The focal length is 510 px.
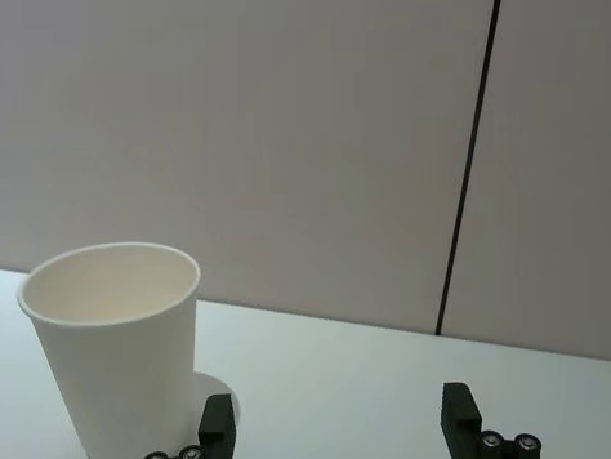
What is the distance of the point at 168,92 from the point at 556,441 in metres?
0.365

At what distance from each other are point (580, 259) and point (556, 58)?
143mm

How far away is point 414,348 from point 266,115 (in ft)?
0.700

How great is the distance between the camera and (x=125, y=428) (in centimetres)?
27.0

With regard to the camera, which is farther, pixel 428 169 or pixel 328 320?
pixel 328 320

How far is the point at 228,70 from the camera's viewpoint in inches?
14.54

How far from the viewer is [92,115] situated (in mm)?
412

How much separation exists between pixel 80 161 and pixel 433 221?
293 mm

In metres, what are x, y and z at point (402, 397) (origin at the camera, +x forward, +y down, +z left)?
(0.352, 0.120, -0.069)

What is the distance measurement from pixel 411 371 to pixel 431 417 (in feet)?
0.146

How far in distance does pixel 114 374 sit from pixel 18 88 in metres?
0.285

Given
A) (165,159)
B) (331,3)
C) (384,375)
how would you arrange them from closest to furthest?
(331,3)
(384,375)
(165,159)

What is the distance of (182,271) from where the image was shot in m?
0.300

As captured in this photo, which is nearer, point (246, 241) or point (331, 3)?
point (331, 3)

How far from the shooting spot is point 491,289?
38.6cm

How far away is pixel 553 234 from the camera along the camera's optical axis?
356mm

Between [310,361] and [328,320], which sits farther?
[328,320]

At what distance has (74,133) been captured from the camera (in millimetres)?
423

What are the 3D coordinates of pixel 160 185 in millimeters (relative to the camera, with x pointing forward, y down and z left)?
(424, -36, 118)

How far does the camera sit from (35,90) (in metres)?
0.416

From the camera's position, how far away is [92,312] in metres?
0.301

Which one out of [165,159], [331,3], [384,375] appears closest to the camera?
[331,3]

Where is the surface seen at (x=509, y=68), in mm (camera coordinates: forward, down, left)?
(321, -102, -130)
